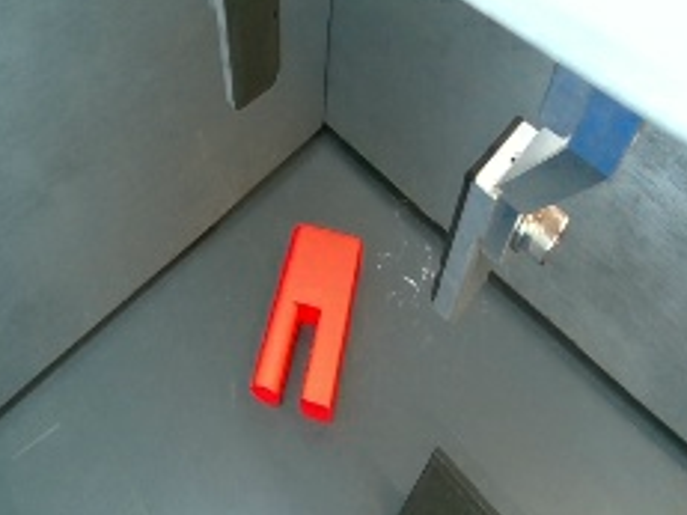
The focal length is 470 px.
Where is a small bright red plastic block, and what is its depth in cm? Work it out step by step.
Pixel: (319, 278)
Opposite edges: (272, 314), (345, 328)
Size in pixels = √((345 − 272)² + (328 − 314)²) = 74 px
Physical size ≈ 4.9 cm
Distance = focal length × physical size ÷ size in pixels = 470 × 4.9 ÷ 74 = 31.1 cm
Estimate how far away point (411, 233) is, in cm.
36.3
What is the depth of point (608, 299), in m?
0.297
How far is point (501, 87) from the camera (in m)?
0.333
